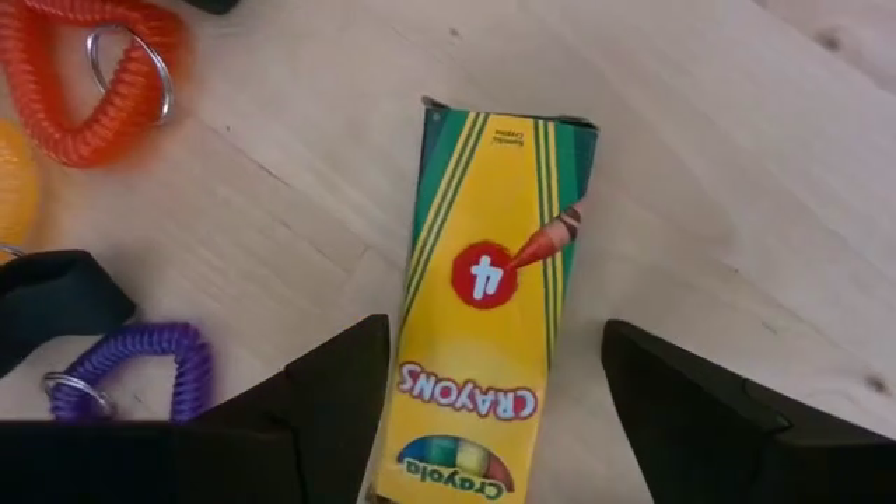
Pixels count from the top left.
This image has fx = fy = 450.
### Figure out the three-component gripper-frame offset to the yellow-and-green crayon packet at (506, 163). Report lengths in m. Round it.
right: 0.00 metres / up: 0.04 metres / forward: 0.01 metres

